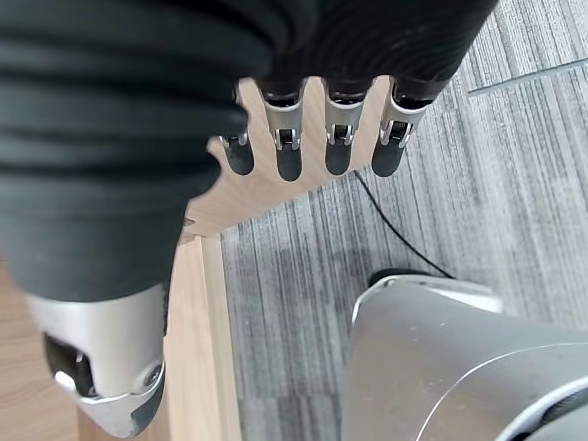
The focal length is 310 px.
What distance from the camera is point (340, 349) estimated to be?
1.874ft

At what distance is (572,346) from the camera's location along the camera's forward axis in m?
0.12

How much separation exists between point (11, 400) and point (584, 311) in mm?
968

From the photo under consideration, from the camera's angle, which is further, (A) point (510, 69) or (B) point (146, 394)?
(A) point (510, 69)

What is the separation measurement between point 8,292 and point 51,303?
72.6cm

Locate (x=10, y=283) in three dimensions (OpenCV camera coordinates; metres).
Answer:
(-0.548, 0.121, 0.576)

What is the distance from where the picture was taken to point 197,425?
0.55 m

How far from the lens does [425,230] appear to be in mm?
563

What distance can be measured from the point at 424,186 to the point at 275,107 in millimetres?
496

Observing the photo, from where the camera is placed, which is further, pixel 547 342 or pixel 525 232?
pixel 525 232

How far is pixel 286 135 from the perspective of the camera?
16.0cm

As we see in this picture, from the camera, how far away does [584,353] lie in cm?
11.8

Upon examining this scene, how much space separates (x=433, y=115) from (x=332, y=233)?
272mm

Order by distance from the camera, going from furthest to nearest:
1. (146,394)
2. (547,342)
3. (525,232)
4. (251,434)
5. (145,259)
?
(251,434), (525,232), (547,342), (146,394), (145,259)

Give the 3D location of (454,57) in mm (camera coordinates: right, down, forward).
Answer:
(43, -44, 91)

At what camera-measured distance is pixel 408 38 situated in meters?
0.07

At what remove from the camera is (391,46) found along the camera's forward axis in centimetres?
7.6

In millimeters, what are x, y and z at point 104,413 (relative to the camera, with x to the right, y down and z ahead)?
(-51, 52, 80)

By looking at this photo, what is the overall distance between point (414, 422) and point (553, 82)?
622 mm

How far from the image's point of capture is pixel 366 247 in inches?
23.08

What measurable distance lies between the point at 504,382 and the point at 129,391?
13.0cm

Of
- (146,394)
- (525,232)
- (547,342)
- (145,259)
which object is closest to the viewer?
(145,259)
